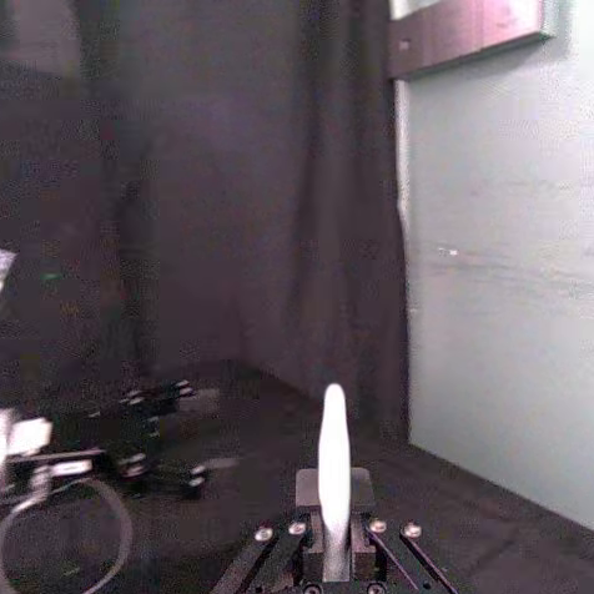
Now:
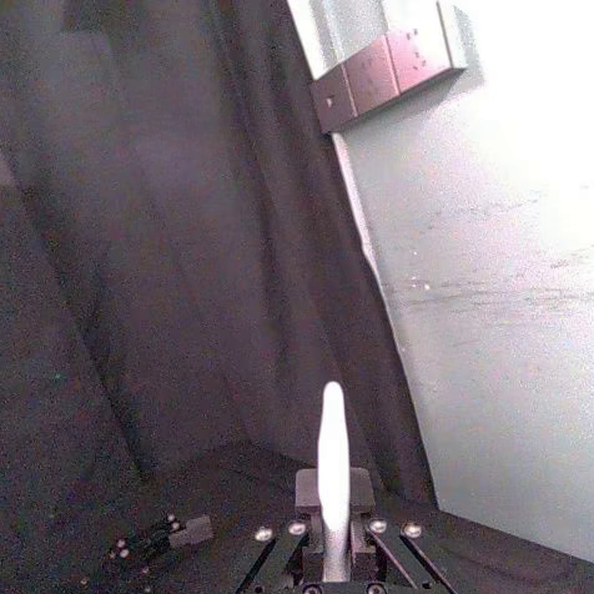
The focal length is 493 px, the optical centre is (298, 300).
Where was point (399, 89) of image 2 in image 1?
[480, 44]
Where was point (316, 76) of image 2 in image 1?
[397, 16]
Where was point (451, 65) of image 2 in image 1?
[539, 29]
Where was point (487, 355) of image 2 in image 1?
[496, 329]
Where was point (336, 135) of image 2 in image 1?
[401, 82]
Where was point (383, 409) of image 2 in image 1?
[381, 362]
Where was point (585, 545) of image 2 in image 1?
hidden
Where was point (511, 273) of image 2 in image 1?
[540, 253]
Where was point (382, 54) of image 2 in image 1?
[471, 6]
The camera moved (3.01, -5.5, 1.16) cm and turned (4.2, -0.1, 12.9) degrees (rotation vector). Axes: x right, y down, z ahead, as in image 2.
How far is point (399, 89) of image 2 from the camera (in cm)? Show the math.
Same point in image 1: (480, 44)
Lens distortion: small
Without the rotation = (480, 44) rotated by (-4.2, 0.1, -12.9) degrees = (419, 55)
Disparity in y = 55 - 89 = -34 px
Pixels from centre = 55 - 300 = -245 px
Depth = (focal length * move down - pixels from centre * move ahead) / disparity = (493 * (-5.5) - (-245) * 1.16) / (-34) = (-2711.5 - (-284.2)) / (-34) = -2427.3 / (-34) = 71.4 cm
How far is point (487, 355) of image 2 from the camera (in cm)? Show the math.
Same point in image 1: (496, 329)
Lens distortion: small
Without the rotation = (496, 329) rotated by (-4.2, 0.1, -12.9) degrees = (503, 320)
Disparity in y = 320 - 355 = -35 px
Pixels from centre = 320 - 300 = 20 px
Depth = (focal length * move down - pixels from centre * move ahead) / disparity = (493 * (-5.5) - 20 * 1.16) / (-35) = (-2711.5 - 23.2) / (-35) = -2734.7 / (-35) = 78.1 cm
